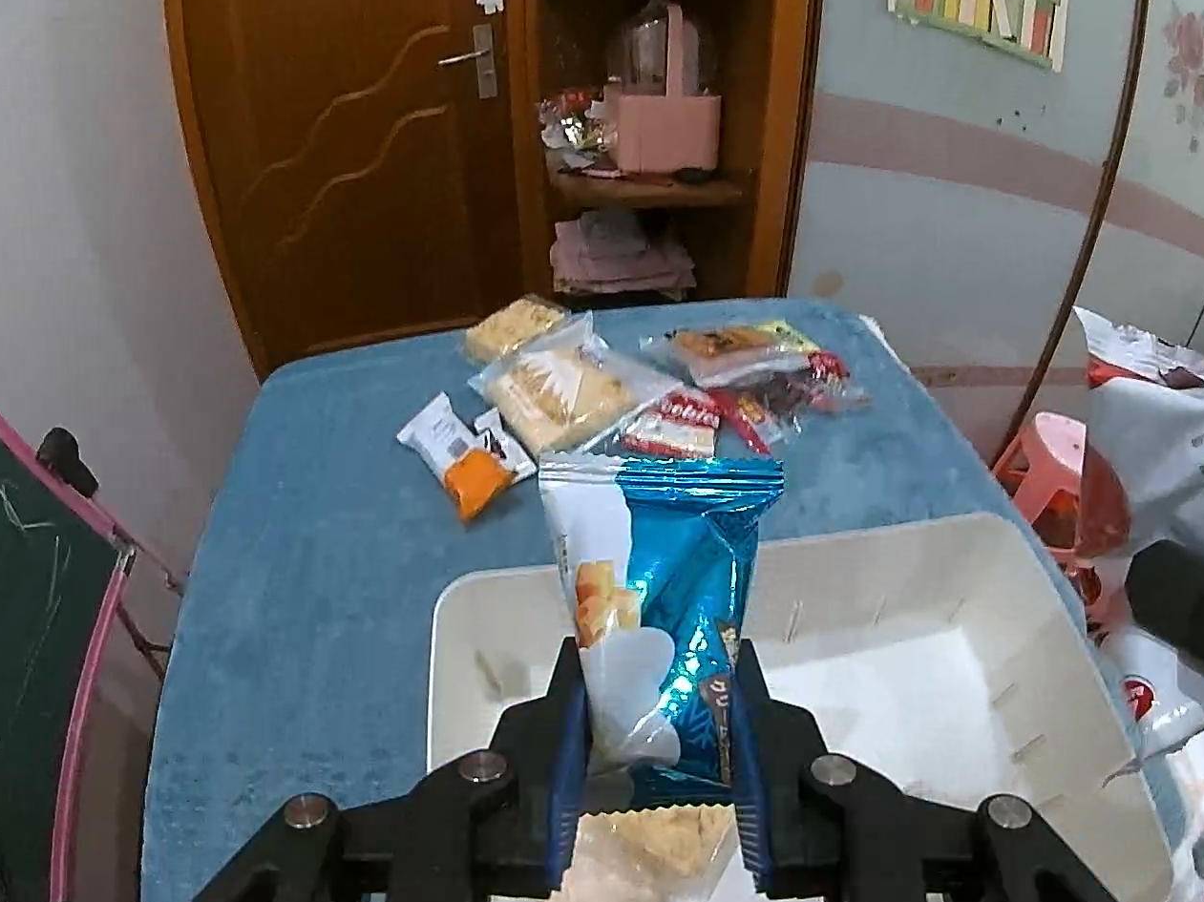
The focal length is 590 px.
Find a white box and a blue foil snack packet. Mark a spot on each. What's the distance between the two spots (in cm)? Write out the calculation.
White box: pixel (935, 653), depth ≈ 32.9 cm
Blue foil snack packet: pixel (653, 540), depth ≈ 11.2 cm
Difference in the image plane ≈ 19.8 cm
Depth difference = 32.9 - 11.2 = 21.7 cm
Distance = sqrt(difference in the image plane^2 + depth difference^2) = sqrt(19.8^2 + 21.7^2) = 29.4 cm
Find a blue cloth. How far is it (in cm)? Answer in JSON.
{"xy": [329, 545], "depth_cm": 38.4}
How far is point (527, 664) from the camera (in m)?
0.32
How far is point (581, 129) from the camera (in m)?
1.02
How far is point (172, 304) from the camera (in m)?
0.97
